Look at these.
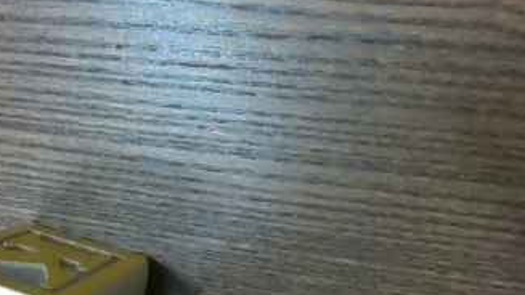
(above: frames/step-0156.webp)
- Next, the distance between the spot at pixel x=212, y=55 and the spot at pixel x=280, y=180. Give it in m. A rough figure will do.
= 0.03
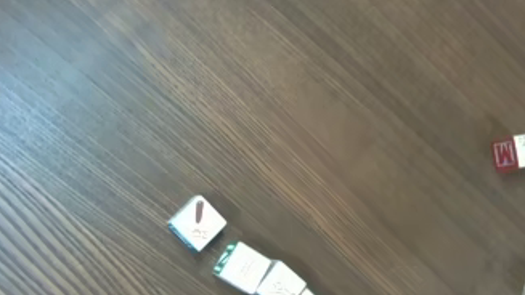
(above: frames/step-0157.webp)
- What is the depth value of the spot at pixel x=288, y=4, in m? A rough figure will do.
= 0.47
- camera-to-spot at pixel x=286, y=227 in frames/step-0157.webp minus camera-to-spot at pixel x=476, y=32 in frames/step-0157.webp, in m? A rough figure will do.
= -0.09
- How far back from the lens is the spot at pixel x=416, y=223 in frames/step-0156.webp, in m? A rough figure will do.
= 0.09
